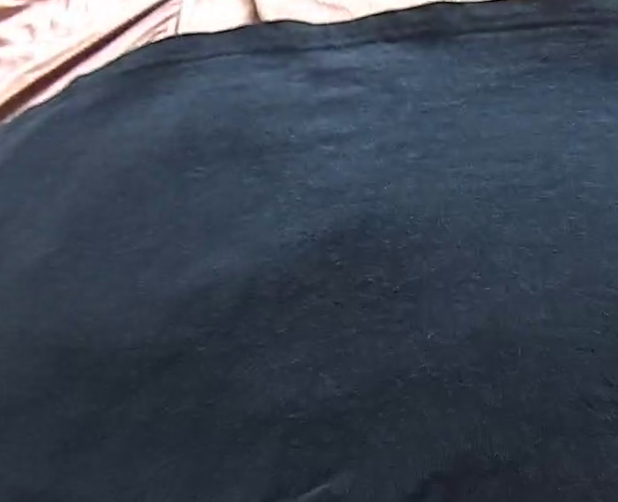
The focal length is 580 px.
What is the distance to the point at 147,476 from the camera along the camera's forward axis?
0.15m

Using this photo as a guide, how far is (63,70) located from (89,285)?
21.7 centimetres

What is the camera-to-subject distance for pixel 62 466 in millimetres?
163

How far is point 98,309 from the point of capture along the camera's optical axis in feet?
0.61

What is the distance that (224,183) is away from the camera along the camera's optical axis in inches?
7.81

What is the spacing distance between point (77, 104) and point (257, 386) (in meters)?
0.18

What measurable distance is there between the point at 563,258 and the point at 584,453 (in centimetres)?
5.1

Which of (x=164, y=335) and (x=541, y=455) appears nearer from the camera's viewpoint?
(x=541, y=455)

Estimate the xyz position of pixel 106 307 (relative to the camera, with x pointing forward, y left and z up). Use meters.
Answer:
(0.184, 0.066, -0.016)

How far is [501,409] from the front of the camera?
131 millimetres

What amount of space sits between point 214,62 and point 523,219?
149mm

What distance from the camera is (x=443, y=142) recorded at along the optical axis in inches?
7.07

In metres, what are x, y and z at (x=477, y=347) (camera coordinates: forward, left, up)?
(0.140, -0.042, -0.023)

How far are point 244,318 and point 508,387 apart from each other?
75mm

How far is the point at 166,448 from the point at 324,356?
5.2 centimetres

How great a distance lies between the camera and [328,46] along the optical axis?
0.741ft

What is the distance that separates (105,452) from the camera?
161 mm

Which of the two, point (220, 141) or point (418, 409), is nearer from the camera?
point (418, 409)

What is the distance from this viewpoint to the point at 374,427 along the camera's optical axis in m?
0.14

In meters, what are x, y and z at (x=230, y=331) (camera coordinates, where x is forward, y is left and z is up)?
(0.167, 0.023, -0.023)

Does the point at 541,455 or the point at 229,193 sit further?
the point at 229,193
